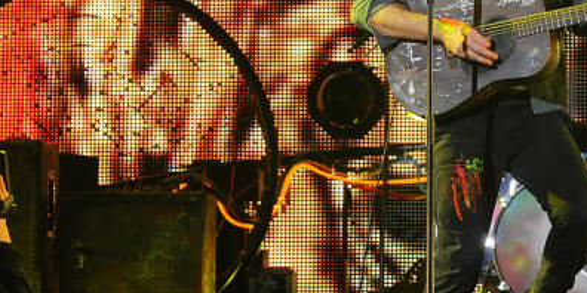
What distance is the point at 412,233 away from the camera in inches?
609

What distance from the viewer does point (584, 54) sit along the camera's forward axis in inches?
629

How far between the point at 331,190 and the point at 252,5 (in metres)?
1.06

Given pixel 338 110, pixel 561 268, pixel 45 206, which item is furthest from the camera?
pixel 338 110

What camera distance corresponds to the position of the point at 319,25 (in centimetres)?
1592

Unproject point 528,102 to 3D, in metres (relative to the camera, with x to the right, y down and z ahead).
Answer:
(0.74, -0.14, 9.68)

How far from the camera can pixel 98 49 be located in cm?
1567

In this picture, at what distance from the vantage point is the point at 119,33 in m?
15.7

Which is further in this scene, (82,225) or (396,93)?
(82,225)

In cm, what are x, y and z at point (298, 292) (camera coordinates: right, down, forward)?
(3, 74, 1560)

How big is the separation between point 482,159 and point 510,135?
143mm

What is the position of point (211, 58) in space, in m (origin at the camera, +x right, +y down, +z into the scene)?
(-0.42, -0.45, 15.53)

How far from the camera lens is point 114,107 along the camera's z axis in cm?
1560

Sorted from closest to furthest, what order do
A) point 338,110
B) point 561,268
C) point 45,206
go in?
point 561,268 < point 45,206 < point 338,110

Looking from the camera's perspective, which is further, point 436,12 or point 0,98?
point 0,98

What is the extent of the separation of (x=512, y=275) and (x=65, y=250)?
7.22 feet

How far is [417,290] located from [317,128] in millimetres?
2306

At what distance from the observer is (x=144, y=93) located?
15.6 metres

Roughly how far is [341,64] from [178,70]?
1242mm

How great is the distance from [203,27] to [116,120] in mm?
762

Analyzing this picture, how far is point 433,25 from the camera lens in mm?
9626

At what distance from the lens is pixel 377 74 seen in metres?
14.9
